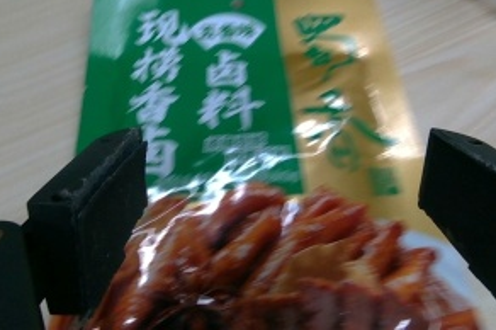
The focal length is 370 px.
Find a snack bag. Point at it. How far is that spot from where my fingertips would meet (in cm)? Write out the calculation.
Where the fingertips would meet: pixel (282, 150), depth ≈ 11.4 cm
Snack bag: pixel (247, 70), depth ≈ 19.2 cm
Forward = object depth − fingertip depth = 19.2 − 11.4 = 7.8 cm
Right of the fingertips ≈ -1.2 cm
Down from the fingertips ≈ -3.6 cm
Distance = √(forward² + right² + down²) = √(7.8² + (-1.2)² + (-3.6)²) = 8.7 cm
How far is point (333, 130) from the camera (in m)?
0.173
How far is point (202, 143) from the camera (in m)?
0.168
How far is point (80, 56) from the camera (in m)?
0.212
